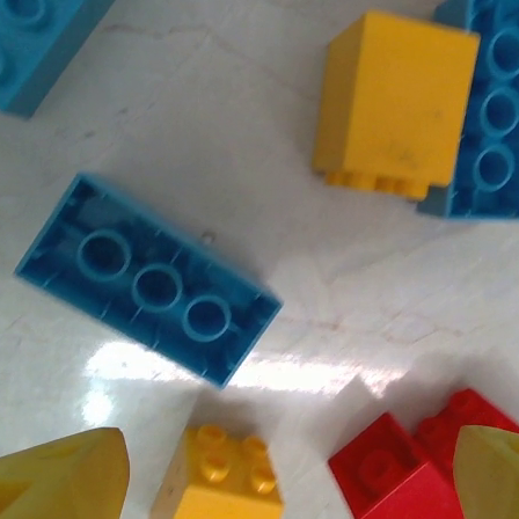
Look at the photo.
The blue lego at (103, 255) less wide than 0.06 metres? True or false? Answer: True
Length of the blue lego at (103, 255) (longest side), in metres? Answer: Roughly 0.063 metres at its longest.
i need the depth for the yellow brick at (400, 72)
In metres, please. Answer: Somewhere near 0.114 metres.
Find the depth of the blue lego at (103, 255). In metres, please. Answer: It's about 0.126 metres away.
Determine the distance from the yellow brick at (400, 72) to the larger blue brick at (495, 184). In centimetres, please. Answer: Straight line: 4.8 centimetres.
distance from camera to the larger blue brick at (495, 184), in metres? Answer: Looks like 0.138 metres.
